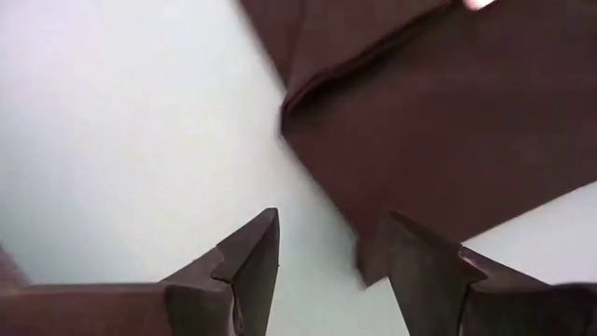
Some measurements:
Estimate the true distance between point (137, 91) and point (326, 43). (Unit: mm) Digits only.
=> 115
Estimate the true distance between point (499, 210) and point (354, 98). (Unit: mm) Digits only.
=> 95
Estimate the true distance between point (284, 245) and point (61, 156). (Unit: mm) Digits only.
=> 145
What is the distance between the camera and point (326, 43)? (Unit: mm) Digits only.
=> 165
